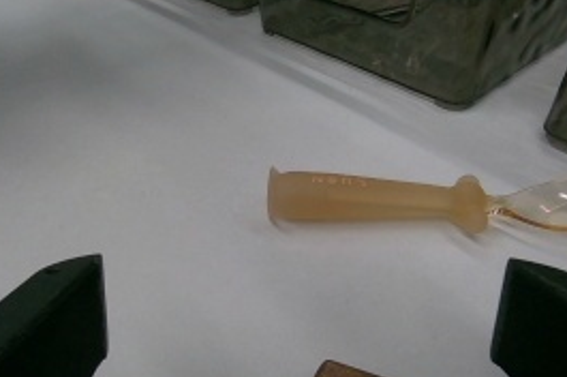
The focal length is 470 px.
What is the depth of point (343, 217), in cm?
17.5
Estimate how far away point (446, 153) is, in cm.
19.8
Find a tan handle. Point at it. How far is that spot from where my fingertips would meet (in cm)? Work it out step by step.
Where the fingertips would meet: pixel (288, 269), depth ≈ 11.2 cm
Tan handle: pixel (311, 195), depth ≈ 17.2 cm
Forward = object depth - fingertip depth = 17.2 - 11.2 = 6.0 cm
Right of the fingertips ≈ 1.3 cm
Down from the fingertips ≈ -2.4 cm
Total distance = sqrt(forward^2 + right^2 + down^2) = sqrt(6.0^2 + 1.3^2 + (-2.4)^2) = 6.6 cm
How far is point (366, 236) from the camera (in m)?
0.173
